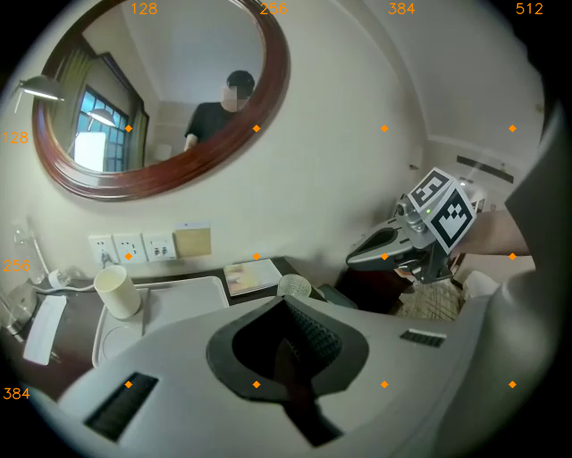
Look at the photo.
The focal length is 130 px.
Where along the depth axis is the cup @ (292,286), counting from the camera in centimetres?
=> 33.3 cm.
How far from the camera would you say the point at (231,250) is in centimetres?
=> 44.1 cm.
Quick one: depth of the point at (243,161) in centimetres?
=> 35.8 cm.
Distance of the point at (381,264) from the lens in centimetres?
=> 16.5 cm.
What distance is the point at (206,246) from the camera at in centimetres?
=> 39.0 cm.
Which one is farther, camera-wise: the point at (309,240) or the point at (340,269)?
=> The point at (340,269).
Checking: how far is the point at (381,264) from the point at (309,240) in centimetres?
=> 47.8 cm.
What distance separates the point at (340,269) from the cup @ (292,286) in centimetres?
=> 82.0 cm.
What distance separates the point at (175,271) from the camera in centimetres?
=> 35.3 cm.
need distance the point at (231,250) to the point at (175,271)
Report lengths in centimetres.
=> 19.8 cm.
